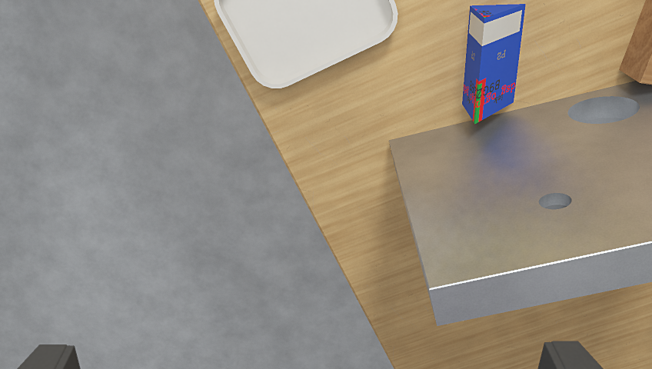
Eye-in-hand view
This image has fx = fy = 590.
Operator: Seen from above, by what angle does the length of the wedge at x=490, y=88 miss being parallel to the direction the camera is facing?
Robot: 0 deg
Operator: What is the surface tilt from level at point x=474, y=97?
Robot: 88 deg
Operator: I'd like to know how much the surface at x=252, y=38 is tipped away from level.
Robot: 0 deg
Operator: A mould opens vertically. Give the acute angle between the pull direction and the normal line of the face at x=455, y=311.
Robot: 0 deg
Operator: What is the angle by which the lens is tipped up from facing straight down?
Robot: 27 deg
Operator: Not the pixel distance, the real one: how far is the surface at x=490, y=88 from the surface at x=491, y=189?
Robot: 9 cm
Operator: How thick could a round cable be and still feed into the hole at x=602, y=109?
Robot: 4 cm
